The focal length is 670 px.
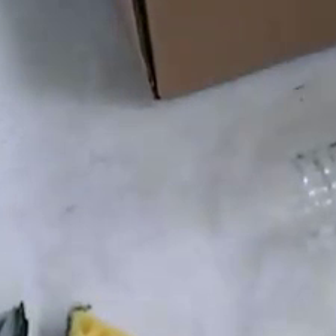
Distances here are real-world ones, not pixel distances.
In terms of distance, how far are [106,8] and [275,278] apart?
0.286 ft

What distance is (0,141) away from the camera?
0.572ft

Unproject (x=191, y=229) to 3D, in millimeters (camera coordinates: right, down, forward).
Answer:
(6, 14, 159)

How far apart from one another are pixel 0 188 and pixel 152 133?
41mm

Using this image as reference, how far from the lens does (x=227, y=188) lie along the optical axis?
16.3 centimetres

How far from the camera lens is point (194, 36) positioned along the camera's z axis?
15.1 centimetres

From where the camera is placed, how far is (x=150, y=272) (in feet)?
0.512

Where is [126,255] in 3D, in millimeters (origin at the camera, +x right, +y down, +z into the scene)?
(-10, 21, 158)

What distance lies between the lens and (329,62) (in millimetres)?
174

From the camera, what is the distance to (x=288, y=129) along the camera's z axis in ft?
0.550

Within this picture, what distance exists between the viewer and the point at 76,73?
7.11 inches

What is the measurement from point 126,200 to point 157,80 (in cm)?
3.0

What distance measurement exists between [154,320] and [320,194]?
0.156 feet

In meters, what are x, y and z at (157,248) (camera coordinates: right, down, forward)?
(-0.002, 0.019, 0.158)

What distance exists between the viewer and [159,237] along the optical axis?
0.159 meters

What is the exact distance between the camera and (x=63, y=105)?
6.97 inches

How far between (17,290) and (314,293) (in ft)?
0.222
